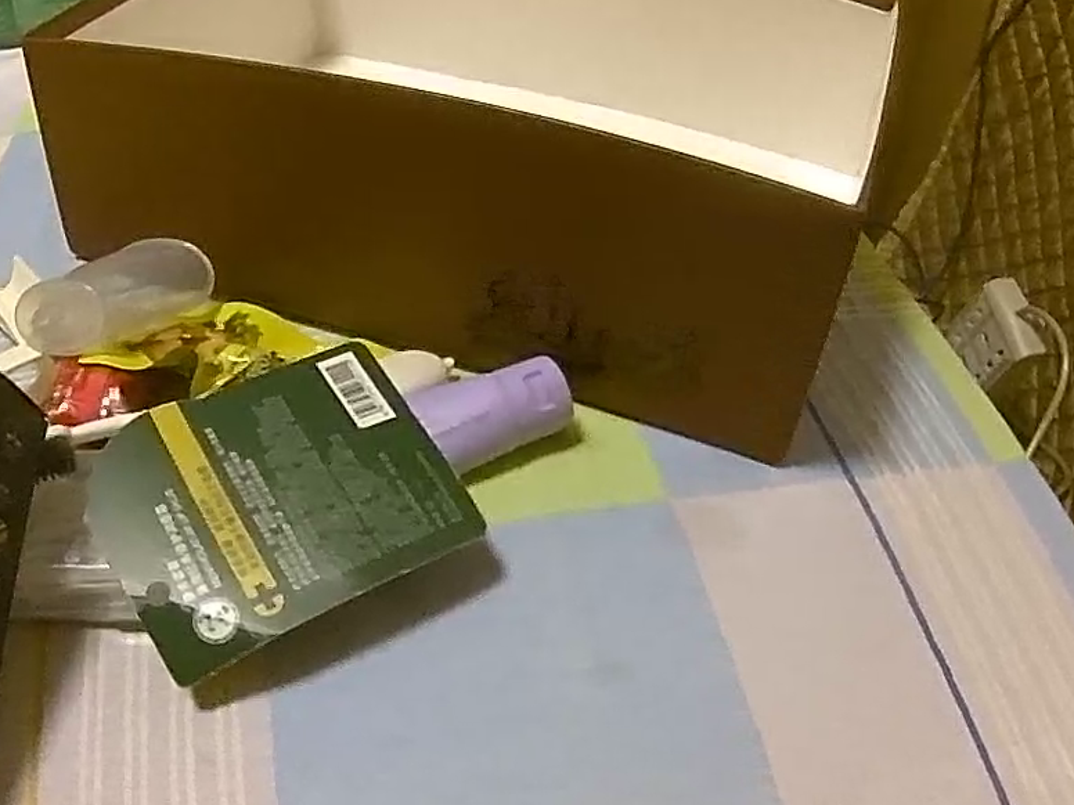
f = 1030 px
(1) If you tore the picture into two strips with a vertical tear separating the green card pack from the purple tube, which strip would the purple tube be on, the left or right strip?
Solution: right
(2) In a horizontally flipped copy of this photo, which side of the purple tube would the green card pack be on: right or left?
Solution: right
